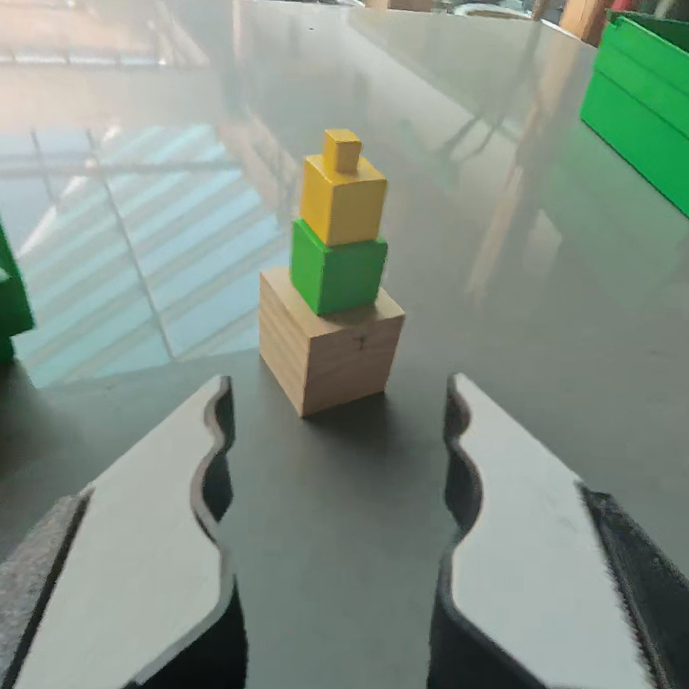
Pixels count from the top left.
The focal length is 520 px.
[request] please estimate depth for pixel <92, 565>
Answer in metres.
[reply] 0.074 m
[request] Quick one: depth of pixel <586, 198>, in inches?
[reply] 20.1 in
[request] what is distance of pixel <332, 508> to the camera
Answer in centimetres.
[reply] 21.2 cm
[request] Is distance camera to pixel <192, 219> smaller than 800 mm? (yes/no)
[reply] yes
